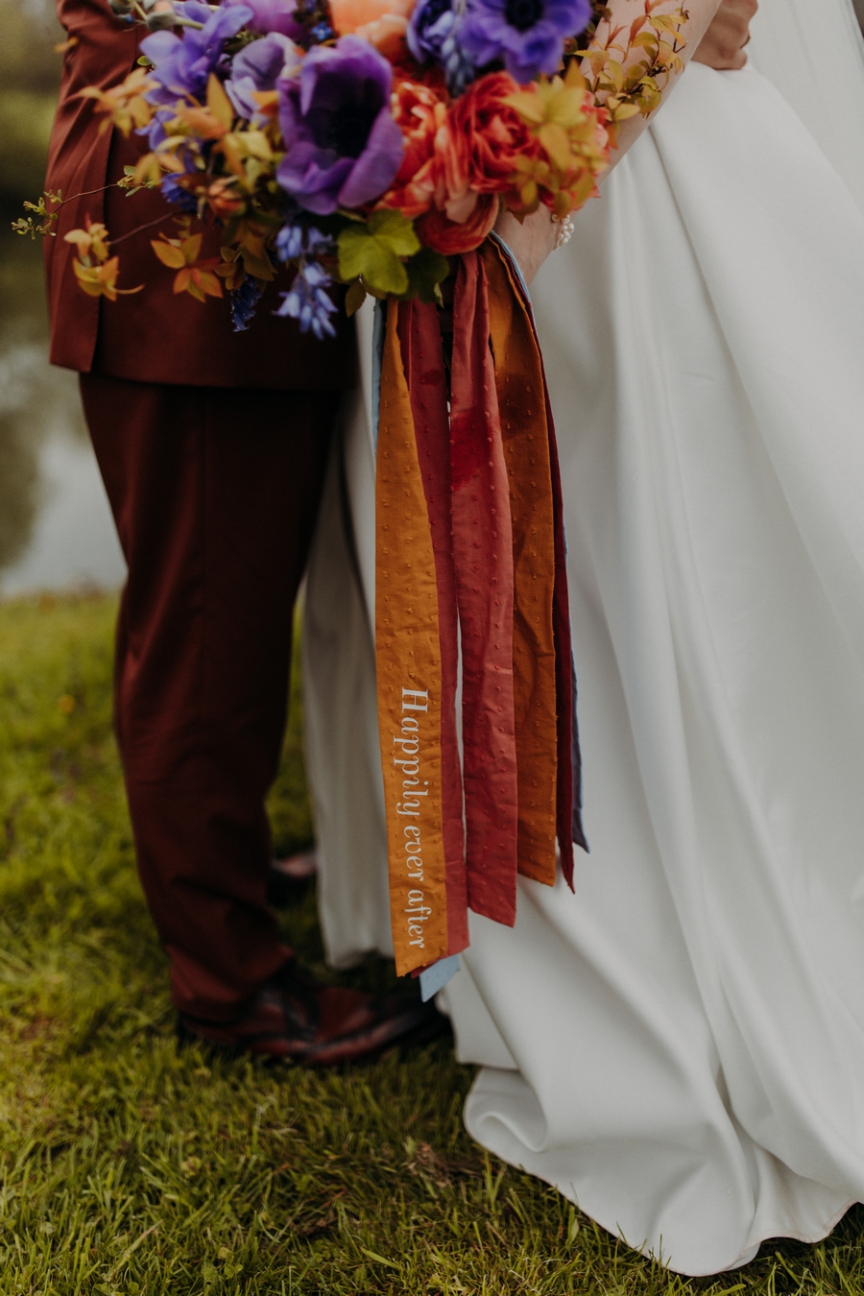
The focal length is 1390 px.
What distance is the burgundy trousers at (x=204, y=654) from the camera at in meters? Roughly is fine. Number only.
1.4
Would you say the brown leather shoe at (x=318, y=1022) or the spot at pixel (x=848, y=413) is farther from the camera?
brown leather shoe at (x=318, y=1022)
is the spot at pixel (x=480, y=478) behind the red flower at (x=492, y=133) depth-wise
yep
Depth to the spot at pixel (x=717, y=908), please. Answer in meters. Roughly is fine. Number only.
1.3
